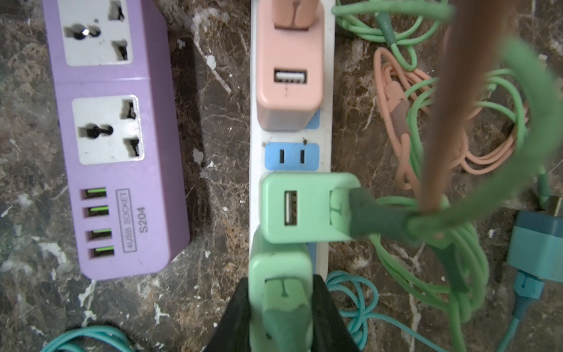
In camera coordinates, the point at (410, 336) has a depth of 16.8 cm.
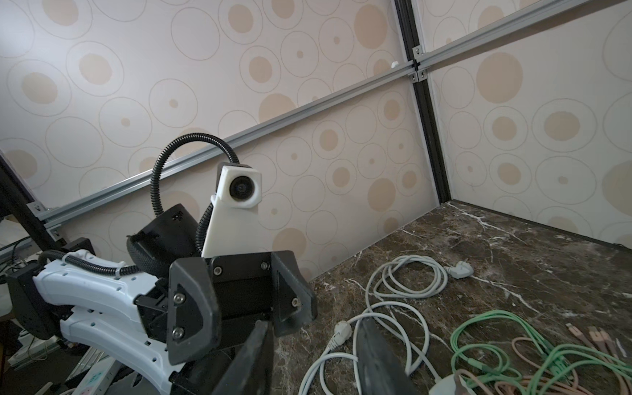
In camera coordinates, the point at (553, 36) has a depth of 44.1 cm.
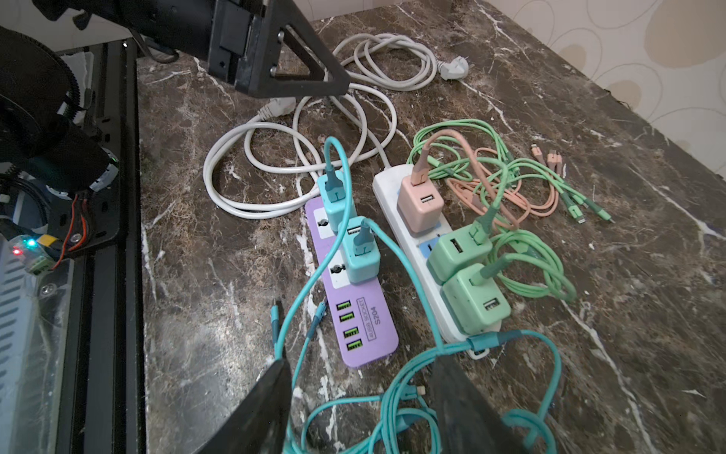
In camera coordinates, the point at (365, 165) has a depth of 33.6 cm.
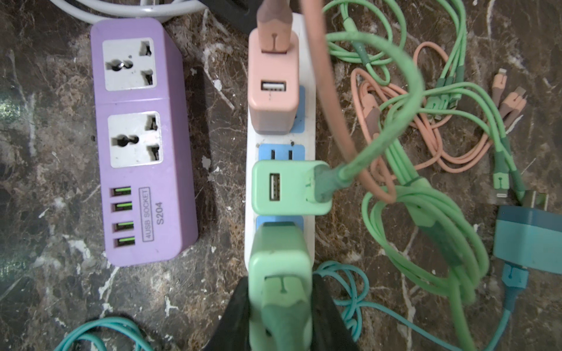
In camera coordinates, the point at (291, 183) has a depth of 9.5 cm.
